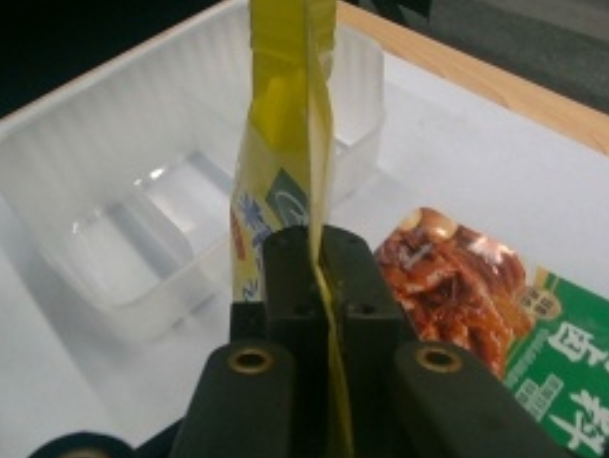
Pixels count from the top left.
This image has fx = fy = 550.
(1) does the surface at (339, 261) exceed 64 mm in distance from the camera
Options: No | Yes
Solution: Yes
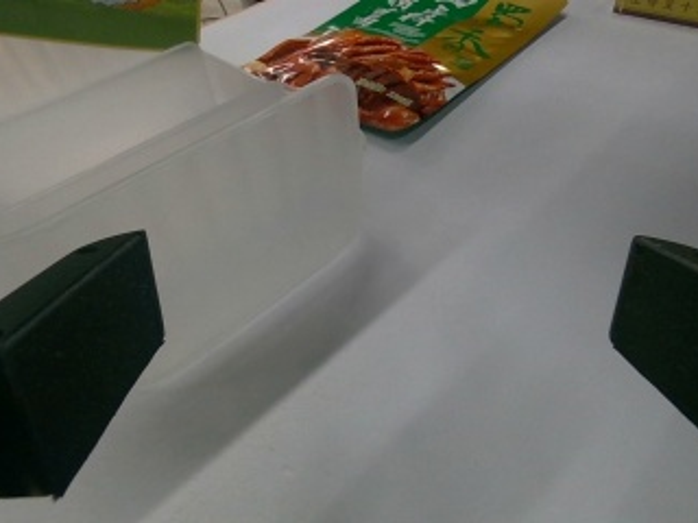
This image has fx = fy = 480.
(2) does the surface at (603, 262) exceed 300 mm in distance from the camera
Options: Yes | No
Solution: No
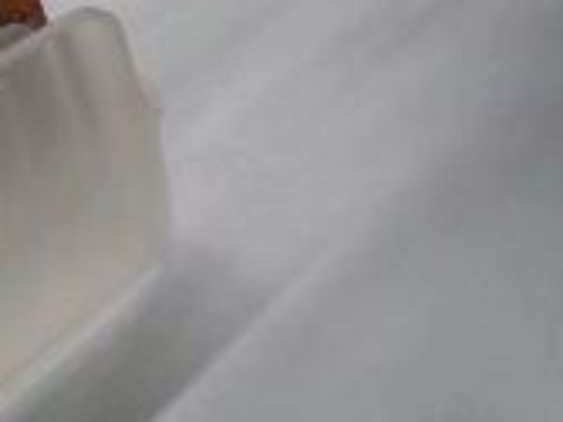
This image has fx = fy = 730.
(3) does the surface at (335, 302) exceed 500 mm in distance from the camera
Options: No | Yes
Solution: No
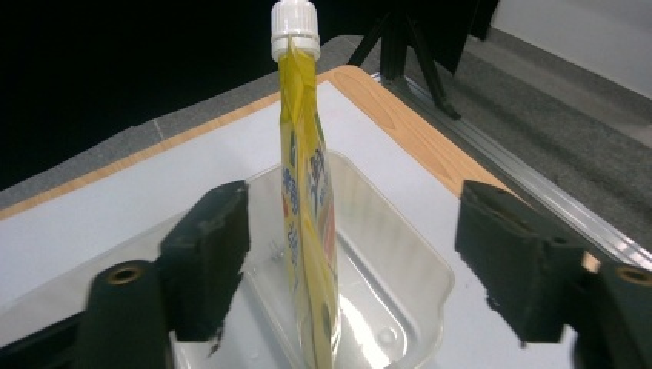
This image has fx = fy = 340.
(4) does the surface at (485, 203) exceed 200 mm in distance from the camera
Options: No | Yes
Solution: No
